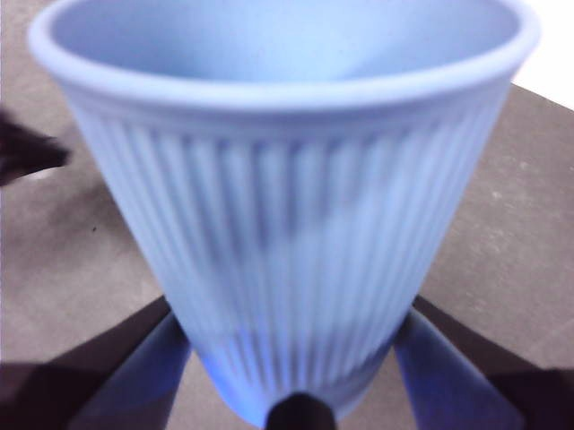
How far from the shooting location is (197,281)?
0.07 m

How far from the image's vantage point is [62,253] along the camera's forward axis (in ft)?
1.37

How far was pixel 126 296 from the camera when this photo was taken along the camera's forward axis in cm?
39.9

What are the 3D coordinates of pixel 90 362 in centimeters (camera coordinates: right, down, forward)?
(-3.7, 2.7, 7.4)

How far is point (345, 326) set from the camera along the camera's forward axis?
0.08 meters

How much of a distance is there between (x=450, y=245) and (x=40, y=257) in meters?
0.45

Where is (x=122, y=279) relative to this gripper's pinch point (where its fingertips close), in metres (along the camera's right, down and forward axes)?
(-0.173, 0.040, 0.276)

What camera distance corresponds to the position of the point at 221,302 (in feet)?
0.24

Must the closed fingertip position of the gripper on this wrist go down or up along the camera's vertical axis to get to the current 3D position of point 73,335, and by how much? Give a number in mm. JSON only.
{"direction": "down", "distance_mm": 86}

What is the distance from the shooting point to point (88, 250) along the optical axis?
1.389 ft

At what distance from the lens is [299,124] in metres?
0.05

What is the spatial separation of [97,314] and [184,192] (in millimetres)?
383

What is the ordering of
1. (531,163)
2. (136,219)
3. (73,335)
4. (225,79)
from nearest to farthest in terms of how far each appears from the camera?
(136,219) → (225,79) → (73,335) → (531,163)

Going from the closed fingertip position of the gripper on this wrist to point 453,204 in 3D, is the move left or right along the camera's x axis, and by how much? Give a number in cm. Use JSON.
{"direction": "right", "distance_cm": 2.8}

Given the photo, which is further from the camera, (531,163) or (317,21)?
(531,163)

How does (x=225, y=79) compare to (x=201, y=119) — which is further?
(x=225, y=79)

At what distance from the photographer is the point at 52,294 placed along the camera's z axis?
392 mm

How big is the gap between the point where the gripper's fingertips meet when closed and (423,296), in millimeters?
338

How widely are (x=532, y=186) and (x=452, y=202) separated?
0.57 metres

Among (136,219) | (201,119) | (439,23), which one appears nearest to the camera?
(201,119)

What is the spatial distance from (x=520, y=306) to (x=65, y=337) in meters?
0.46

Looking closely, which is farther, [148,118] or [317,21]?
[317,21]

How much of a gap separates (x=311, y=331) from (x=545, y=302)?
46.5 cm

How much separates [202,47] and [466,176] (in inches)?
2.92

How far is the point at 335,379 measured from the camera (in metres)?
0.08

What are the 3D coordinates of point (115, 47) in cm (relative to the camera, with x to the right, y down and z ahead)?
(-3.7, -3.4, 8.3)

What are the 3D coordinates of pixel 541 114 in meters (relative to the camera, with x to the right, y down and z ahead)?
(0.396, -0.160, 0.651)
